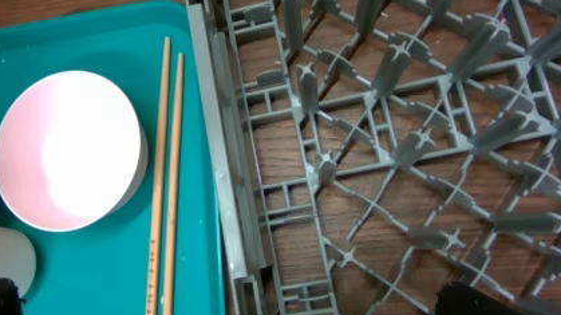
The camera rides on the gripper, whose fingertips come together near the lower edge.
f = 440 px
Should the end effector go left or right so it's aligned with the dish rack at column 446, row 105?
Right.

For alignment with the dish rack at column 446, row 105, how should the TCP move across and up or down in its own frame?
Right: 15.2 centimeters / down: 2.9 centimeters.

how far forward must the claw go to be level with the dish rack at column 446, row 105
21.5 centimeters.

